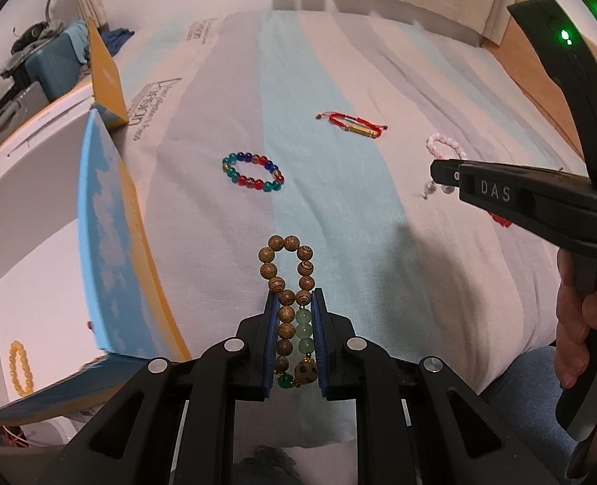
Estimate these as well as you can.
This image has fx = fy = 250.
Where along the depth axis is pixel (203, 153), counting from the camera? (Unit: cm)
~28.1 centimeters
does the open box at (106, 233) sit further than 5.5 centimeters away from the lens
yes
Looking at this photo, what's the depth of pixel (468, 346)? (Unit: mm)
~192 millimeters
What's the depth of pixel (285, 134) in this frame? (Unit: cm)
~30.9 centimeters
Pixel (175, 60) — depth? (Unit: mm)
~497 millimeters
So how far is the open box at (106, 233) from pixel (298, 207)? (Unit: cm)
~17.9 centimeters
